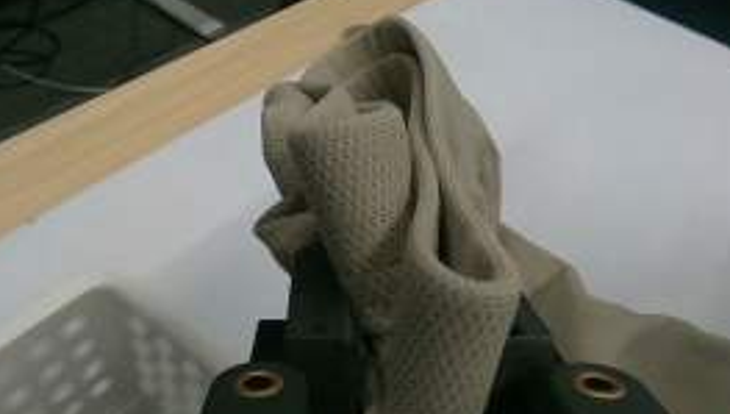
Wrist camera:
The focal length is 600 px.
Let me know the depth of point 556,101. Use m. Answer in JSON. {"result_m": 0.516}
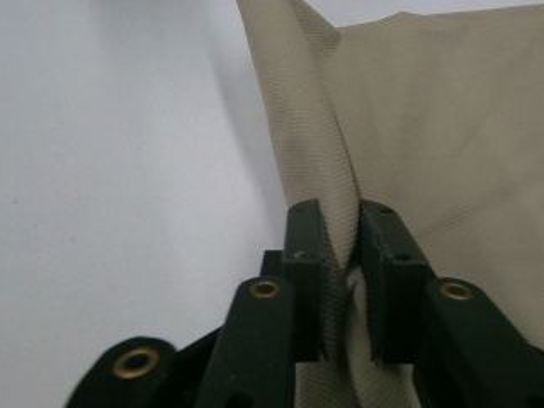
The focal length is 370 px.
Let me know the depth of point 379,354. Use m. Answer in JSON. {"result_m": 0.072}
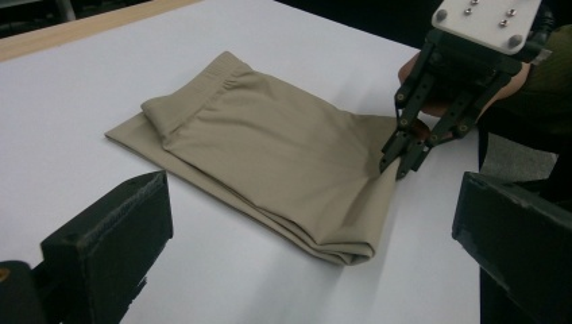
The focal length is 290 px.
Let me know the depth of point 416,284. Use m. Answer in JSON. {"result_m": 0.215}
